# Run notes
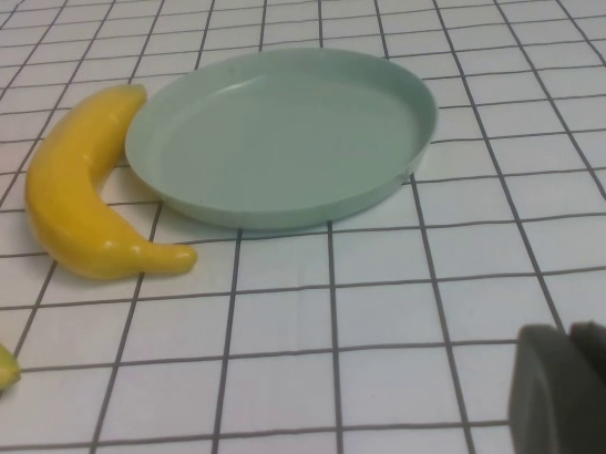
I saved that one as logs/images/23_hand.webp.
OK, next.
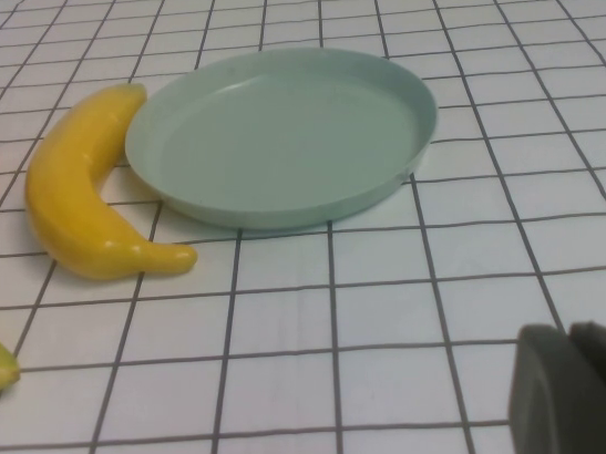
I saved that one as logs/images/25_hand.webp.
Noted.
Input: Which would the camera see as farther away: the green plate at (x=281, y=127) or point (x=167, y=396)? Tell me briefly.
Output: The farther one is the green plate at (x=281, y=127).
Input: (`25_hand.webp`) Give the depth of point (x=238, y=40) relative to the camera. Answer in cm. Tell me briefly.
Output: Its depth is about 58.8 cm.
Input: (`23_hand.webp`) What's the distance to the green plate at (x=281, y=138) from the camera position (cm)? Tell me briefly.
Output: It's 43.3 cm away.
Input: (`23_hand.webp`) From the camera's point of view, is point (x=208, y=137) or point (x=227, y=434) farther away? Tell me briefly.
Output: Farther: point (x=208, y=137)
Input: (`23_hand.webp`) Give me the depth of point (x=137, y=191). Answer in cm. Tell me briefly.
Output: 40.7 cm or so.
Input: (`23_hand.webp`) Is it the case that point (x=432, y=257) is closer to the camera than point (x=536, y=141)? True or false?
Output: True
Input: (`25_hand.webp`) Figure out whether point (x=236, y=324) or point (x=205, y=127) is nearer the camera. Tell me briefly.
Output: Should be point (x=236, y=324).
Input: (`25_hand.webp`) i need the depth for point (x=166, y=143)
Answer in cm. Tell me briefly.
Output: Around 43.6 cm.
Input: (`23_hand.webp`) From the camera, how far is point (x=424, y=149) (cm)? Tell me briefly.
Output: The camera is 38.1 cm from point (x=424, y=149).
